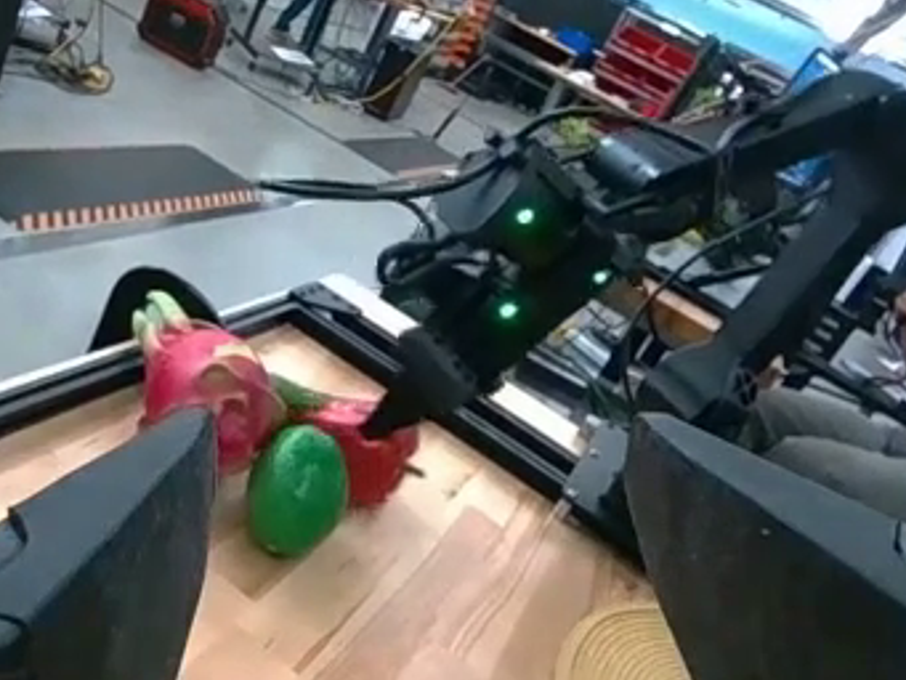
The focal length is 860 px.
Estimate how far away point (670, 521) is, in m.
0.095
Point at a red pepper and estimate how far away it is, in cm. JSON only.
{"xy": [375, 458], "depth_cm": 59.8}
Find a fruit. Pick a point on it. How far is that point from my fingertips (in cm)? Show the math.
Where the fingertips would meet: at (441, 454), depth ≈ 11.0 cm
Fruit: at (298, 487), depth ≈ 53.9 cm
Ahead = object depth − fingertip depth = 53.9 − 11.0 = 42.9 cm
Right of the fingertips ≈ -4.9 cm
Down from the fingertips ≈ 9.6 cm
Total distance = √(ahead² + right² + down²) = √(42.9² + (-4.9)² + 9.6²) = 44.2 cm
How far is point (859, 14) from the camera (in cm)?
464.0
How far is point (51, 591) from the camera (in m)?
0.062
